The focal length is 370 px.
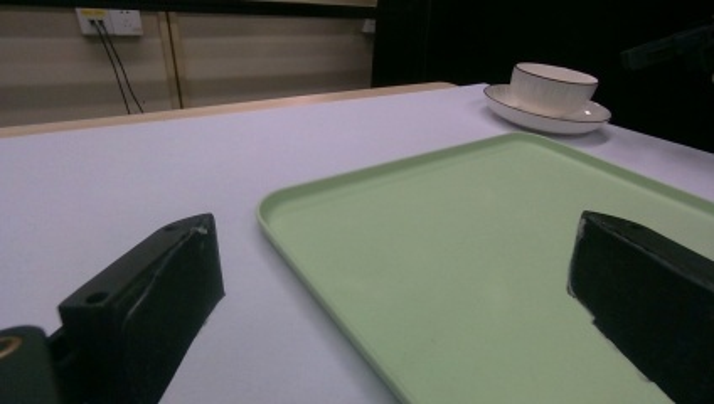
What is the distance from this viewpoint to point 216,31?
136.2 centimetres

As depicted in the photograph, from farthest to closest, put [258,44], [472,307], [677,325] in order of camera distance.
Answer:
[258,44]
[472,307]
[677,325]

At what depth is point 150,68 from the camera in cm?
128.9

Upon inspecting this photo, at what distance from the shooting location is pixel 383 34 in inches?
55.98

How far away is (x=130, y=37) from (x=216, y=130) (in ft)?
3.68

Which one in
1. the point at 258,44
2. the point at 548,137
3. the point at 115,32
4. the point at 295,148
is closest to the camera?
the point at 295,148

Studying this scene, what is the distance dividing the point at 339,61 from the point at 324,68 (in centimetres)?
8.6

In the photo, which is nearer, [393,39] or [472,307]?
[472,307]

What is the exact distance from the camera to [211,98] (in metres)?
1.46

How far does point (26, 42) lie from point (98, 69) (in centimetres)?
17.9

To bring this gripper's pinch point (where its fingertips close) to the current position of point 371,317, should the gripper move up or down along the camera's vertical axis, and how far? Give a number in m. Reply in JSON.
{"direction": "down", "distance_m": 0.057}

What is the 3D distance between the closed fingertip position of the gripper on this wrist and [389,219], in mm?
169

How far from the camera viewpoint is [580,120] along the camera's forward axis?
507 millimetres

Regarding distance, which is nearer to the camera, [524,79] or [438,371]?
[438,371]

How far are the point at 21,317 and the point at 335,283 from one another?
159mm

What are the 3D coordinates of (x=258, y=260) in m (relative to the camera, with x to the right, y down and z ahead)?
(-0.062, 0.037, 0.232)

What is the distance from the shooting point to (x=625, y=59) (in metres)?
0.46

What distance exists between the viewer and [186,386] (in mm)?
159

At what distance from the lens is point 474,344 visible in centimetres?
19.1

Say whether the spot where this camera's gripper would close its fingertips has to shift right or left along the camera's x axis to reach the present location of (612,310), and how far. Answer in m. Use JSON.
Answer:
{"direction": "right", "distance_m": 0.044}

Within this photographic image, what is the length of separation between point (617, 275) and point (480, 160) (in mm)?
332

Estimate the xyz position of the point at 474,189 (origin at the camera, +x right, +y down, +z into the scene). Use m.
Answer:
(0.110, -0.011, 0.337)

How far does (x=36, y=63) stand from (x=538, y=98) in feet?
4.59

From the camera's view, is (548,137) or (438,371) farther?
(548,137)

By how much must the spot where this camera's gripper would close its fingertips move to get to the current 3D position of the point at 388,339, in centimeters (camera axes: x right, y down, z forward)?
(0.6, 6.5, 7.6)

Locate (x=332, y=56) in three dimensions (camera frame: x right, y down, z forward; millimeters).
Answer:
(-106, -676, 1694)

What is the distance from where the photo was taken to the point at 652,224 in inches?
12.42
